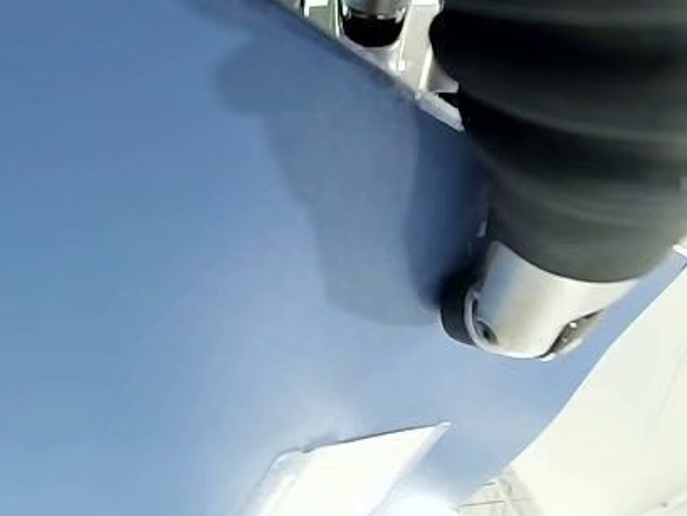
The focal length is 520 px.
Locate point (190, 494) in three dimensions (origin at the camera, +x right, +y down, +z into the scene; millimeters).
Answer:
(-35, 53, 118)

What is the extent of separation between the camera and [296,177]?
84 mm

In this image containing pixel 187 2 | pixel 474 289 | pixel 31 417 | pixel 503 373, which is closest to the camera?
pixel 187 2

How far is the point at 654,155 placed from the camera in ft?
0.21

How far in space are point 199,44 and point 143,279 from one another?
37 millimetres

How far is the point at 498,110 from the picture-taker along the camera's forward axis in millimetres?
74

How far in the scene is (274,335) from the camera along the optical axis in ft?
0.34

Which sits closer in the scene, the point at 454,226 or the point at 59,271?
the point at 59,271

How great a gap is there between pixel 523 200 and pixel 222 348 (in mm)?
59

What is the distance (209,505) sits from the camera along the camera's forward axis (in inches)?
4.88

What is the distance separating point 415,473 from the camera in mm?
171

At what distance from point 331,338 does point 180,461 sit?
0.04m

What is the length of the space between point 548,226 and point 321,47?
42mm

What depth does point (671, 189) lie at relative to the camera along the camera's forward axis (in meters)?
0.07

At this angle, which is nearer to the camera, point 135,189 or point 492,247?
point 135,189

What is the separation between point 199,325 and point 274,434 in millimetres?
40

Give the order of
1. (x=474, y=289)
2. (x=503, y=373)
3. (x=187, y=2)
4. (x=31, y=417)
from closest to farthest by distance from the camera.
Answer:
1. (x=187, y=2)
2. (x=31, y=417)
3. (x=474, y=289)
4. (x=503, y=373)

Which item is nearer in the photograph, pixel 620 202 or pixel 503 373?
pixel 620 202

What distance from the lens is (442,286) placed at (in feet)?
0.38

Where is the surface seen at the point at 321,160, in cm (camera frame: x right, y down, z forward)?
(-0.4, -1.6, 8.4)

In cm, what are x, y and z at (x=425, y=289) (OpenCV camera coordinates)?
(1.8, 0.7, 11.5)

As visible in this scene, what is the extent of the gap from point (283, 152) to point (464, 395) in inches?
3.99

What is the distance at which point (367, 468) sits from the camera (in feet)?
0.50
